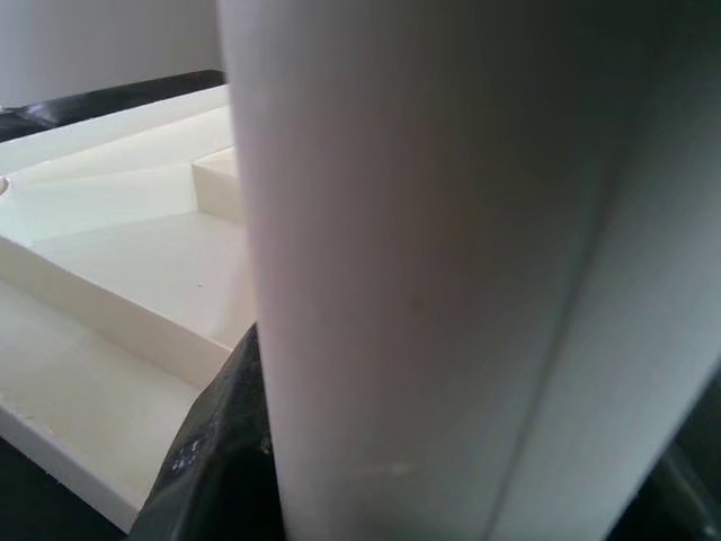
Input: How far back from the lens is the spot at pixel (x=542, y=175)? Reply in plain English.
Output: In camera coordinates, the spot at pixel (x=542, y=175) has a depth of 44 millimetres.
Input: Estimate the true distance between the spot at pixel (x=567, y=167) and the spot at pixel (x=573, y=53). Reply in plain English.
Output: Measured in 3D, the distance from the spot at pixel (x=567, y=167) to the spot at pixel (x=573, y=53) is 10 millimetres.
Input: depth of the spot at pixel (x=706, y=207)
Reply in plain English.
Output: The camera sees the spot at pixel (x=706, y=207) at a depth of 47 millimetres.
